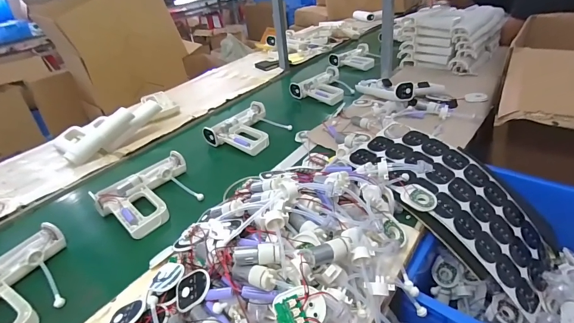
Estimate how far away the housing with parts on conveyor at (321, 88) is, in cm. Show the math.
Opposite edges: (289, 93), (339, 71)
Physical span: about 19.2 cm
Span in the image = sqrt((339 - 289)^2 + (93 - 71)^2) = 55 px
Focal length: about 340 px
Distance from the camera = focal length * physical span / span in the image = 340 * 19.2 / 55 = 118.7 cm
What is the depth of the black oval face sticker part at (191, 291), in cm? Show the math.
Opposite edges: (205, 270), (180, 312)
Physical span: about 6.9 cm
Span in the image = sqrt((205 - 180)^2 + (312 - 270)^2) = 49 px
Distance from the camera = focal length * physical span / span in the image = 340 * 6.9 / 49 = 47.9 cm
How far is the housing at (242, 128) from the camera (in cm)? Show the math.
Opposite edges: (202, 132), (292, 126)
Physical span: about 25.8 cm
Span in the image = sqrt((292 - 202)^2 + (132 - 126)^2) = 90 px
Distance from the camera = focal length * physical span / span in the image = 340 * 25.8 / 90 = 97.5 cm
